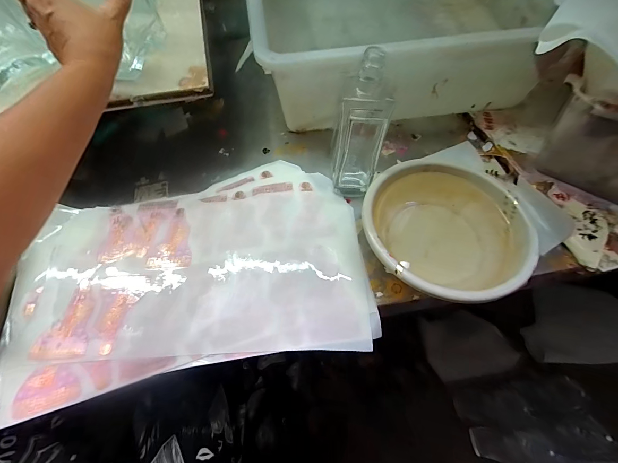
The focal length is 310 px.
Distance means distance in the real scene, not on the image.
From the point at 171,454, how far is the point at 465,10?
0.804 metres

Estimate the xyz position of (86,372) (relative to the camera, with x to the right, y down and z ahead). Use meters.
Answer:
(-0.241, 0.153, 0.331)

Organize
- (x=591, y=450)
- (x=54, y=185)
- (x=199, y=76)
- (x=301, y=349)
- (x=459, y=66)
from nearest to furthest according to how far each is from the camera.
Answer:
(x=54, y=185), (x=301, y=349), (x=199, y=76), (x=459, y=66), (x=591, y=450)

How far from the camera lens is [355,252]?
40.6cm

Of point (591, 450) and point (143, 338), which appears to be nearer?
point (143, 338)

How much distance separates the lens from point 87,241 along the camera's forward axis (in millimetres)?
419

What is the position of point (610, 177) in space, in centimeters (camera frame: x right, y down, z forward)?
(38.7, -6.9, 40.0)

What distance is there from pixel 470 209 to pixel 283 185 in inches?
10.20

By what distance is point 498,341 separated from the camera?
0.879m

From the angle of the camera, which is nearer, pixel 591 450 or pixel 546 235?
pixel 546 235

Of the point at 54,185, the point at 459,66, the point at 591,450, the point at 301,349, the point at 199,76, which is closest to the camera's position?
the point at 54,185

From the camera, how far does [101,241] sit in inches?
16.58

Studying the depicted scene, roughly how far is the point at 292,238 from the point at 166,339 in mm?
191

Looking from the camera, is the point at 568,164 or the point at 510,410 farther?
the point at 510,410

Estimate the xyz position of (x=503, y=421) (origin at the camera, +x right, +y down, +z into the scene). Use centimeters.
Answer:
(38.6, 37.8, 61.4)

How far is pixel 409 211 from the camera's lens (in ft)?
1.408

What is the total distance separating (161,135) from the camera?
53.9cm

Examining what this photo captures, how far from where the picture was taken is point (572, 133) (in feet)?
1.284

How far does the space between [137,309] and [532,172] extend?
0.572 metres

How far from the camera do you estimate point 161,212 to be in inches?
17.66

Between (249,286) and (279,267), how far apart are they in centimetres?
4.3

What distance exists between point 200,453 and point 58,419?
21.6 cm

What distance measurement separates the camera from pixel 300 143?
0.504 metres
